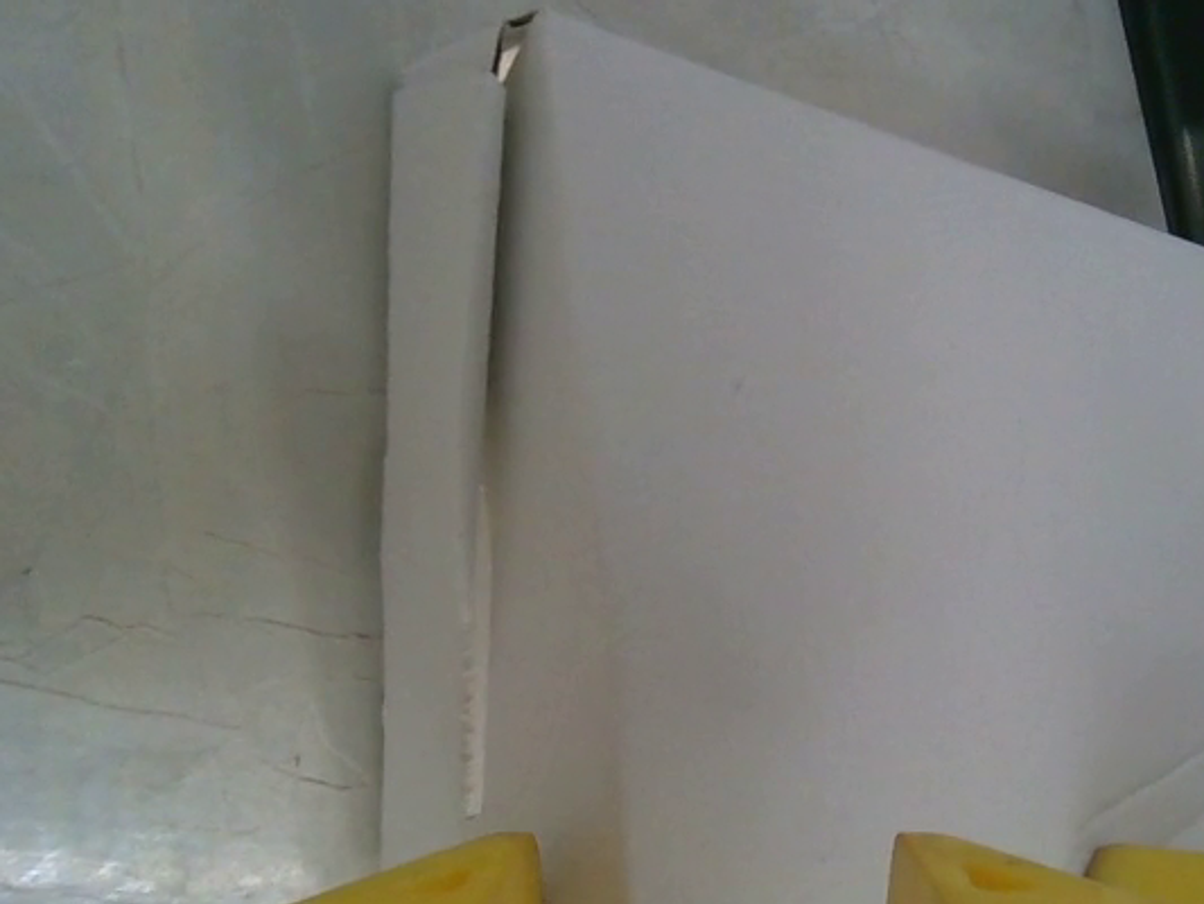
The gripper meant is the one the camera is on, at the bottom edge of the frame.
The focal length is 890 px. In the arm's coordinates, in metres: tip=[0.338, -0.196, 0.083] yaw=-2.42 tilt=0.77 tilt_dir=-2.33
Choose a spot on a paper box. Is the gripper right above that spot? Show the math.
Paper box: at (859, 520)
Where the gripper would land: (675, 849)
Error right in the image ≈ 0.040 m
Error up in the image ≈ 0.026 m
Image right, in the arm's axes = (cos(yaw), sin(yaw)) = (cos(-2.42), sin(-2.42)) = (-0.751, -0.661)
Image up, in the arm's axes = (-sin(yaw), cos(yaw)) = (0.661, -0.751)
Move = error right * image right + error up * image up = 0.040 * (-0.751, -0.661) + 0.026 * (0.661, -0.751) = (-0.013, -0.046) m
New position = tip + move = (0.338, -0.196) + (-0.013, -0.046) = (0.325, -0.242) m
Length of the move = sqrt((-0.013)^2 + (-0.046)^2) = 0.048 m
Lined up (within 0.02 m)? 0.048 >= 0.02, so no
